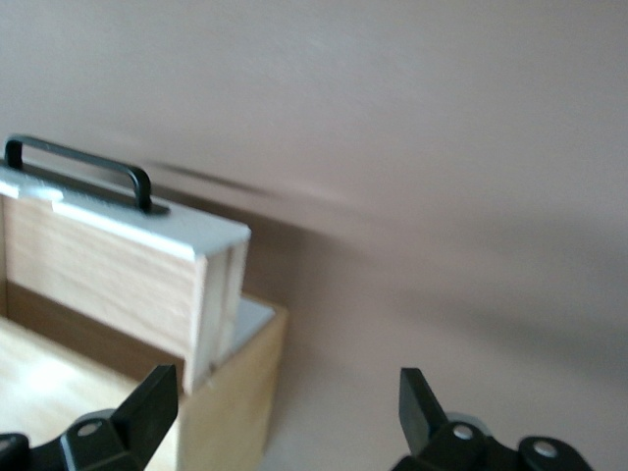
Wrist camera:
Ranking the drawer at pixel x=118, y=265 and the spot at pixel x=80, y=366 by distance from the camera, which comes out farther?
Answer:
The drawer at pixel x=118, y=265.
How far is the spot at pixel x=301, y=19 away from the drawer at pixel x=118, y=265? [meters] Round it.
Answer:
Around 0.31 m, point to point.
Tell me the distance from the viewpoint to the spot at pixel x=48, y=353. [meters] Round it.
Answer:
Roughly 0.32 m.
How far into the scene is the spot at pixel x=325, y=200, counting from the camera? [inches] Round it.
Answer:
The spot at pixel x=325, y=200 sits about 17 in away.
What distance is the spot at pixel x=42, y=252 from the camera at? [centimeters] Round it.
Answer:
Close to 41 cm.
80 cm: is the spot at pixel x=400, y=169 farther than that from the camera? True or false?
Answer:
False.
